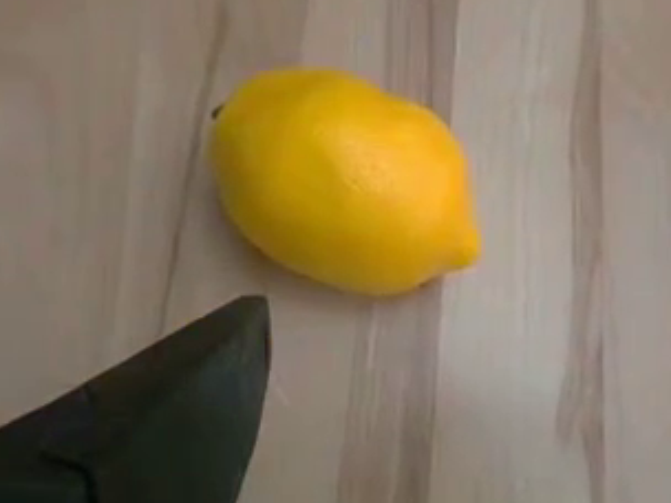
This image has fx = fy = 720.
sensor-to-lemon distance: 15.5 cm.
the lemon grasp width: 4.6 cm.
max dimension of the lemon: 7.0 cm.
